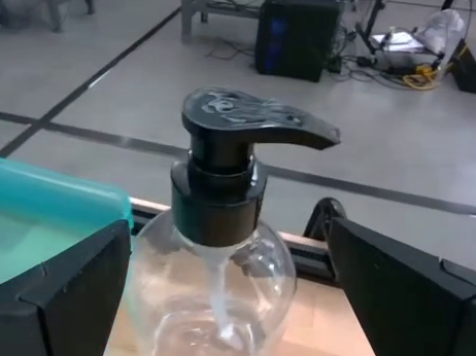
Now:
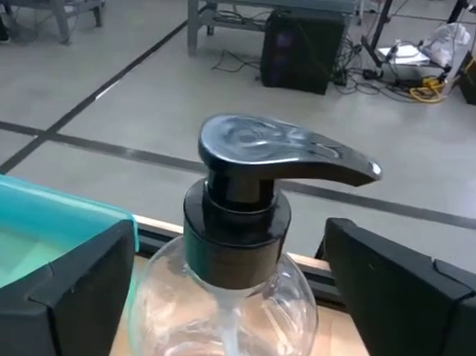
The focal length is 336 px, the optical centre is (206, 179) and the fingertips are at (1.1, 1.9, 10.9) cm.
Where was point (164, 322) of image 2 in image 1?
[159, 290]
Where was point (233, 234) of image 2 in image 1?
[215, 197]
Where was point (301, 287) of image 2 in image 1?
[283, 256]
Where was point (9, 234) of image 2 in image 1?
[8, 215]
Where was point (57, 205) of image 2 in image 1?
[54, 188]
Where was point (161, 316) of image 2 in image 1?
[155, 284]
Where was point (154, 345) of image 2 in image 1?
[150, 310]
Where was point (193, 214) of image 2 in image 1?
[179, 180]
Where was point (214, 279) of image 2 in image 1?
[200, 238]
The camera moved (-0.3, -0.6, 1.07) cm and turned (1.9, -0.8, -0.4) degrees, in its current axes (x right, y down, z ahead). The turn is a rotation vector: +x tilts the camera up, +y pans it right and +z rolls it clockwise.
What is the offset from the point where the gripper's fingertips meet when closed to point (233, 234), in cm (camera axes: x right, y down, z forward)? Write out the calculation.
Match in image 1: (215, 197)
Lens distortion: small
With the camera's turn undone = (215, 197) rotated by (-1.9, 0.8, 0.4) degrees = (220, 208)
Parallax in y = 208 - 234 = -26 px
Pixels from centre = 208 - 179 = 29 px
Depth = (focal length * move down - pixels from centre * move ahead) / parallax = (336 * (-0.6) - 29 * 1.07) / (-26) = (-201.6 - 31.03) / (-26) = -232.63 / (-26) = 8.9 cm
Right of the camera = (x - centre x) * depth / focal length = (233 - 206) * 8.9 / 336 = 0.7 cm
Down from the camera = (y - centre y) * depth / focal length = (234 - 179) * 8.9 / 336 = 1.5 cm
From the fingertips = (right, down, depth) - fingertips = (0.7, 1.5, 8.9) - (1.1, 1.9, 10.9) = (-0.4, -0.4, -2.0) cm
If I closed now, would that point be between the fingertips? maybe
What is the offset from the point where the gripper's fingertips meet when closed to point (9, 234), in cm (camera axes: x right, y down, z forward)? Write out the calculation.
Match in image 1: (8, 215)
Lens distortion: small
With the camera's turn undone = (8, 215) rotated by (-1.9, 0.8, 0.4) degrees = (13, 225)
Parallax in y = 225 - 234 = -9 px, too small to triangulate
Estimated depth ≈ 28.6 cm
Right of the camera = (x - centre x) * depth / focal length = (9 - 206) * 28.6 / 336 = -16.8 cm
Down from the camera = (y - centre y) * depth / focal length = (234 - 179) * 28.6 / 336 = 4.7 cm
From the fingertips = (right, down, depth) - fingertips = (-16.8, 4.7, 28.6) - (1.1, 1.9, 10.9) = (-17.9, 2.8, 17.7) cm
If I closed now, would that point be between the fingertips? no
